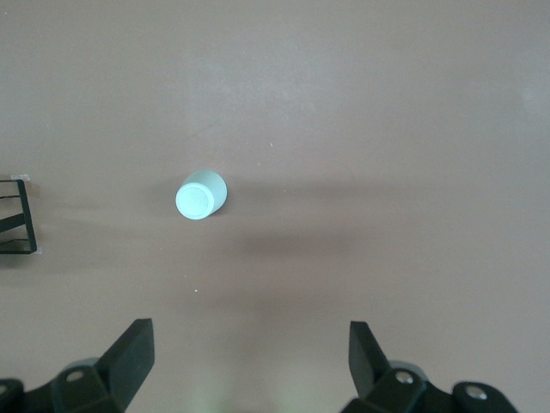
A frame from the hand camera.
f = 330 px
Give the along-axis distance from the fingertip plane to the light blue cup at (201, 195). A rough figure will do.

33 cm.

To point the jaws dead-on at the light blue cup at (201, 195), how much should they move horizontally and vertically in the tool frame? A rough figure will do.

10 cm left, 4 cm up.

